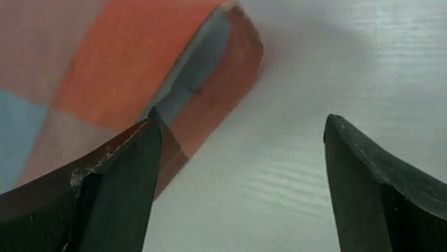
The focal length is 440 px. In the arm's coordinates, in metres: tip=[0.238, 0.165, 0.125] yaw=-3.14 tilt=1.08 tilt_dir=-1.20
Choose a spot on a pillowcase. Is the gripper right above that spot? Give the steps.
Pillowcase: pixel (33, 0)
Spot straight below the gripper: (353, 119)
Gap right in the picture ≈ -0.096 m
Gap up in the picture ≈ 0.054 m
Picture right, in the arm's axes = (cos(yaw), sin(yaw)) = (cos(-3.14), sin(-3.14)) = (-1.000, -0.002)
Picture up, in the arm's axes = (-sin(yaw), cos(yaw)) = (0.002, -1.000)
Move = gap right × picture right + gap up × picture up = -0.096 × (-1.000, -0.002) + 0.054 × (0.002, -1.000) = (0.096, -0.054) m
New position = tip + move = (0.238, 0.165) + (0.096, -0.054) = (0.334, 0.111) m
Length of the move = √(0.096² + (-0.054)²) = 0.110 m
Lined up (within 0.02 m)? 0.110 ≥ 0.02, so no
